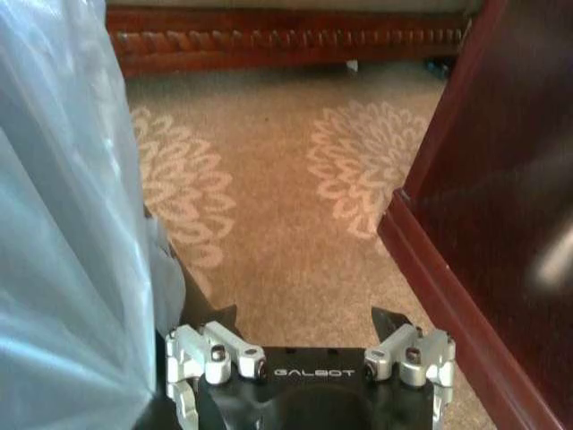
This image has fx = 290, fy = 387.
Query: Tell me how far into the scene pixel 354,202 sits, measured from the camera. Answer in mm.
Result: 548 mm from the camera.
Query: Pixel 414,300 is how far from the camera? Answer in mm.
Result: Pixel 414,300 sits about 449 mm away.
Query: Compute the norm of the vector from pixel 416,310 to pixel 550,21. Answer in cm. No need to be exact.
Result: approx 30 cm
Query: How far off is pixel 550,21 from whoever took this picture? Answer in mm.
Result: Estimated at 288 mm.
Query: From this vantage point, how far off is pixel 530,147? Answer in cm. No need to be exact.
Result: Roughly 31 cm from the viewpoint.
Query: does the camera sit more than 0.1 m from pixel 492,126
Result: Yes
